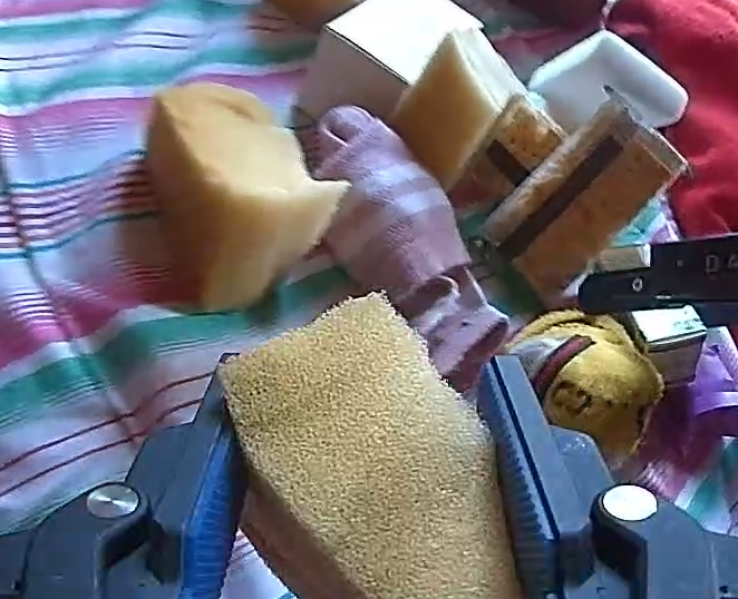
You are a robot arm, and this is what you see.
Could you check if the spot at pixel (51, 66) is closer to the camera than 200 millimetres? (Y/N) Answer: N
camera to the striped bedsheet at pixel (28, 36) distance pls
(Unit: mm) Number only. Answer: 280
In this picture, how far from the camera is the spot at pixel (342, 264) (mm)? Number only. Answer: 261
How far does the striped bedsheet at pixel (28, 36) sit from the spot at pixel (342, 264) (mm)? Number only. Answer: 188
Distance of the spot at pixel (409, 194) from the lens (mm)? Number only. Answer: 266
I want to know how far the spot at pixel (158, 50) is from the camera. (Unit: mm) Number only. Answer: 308
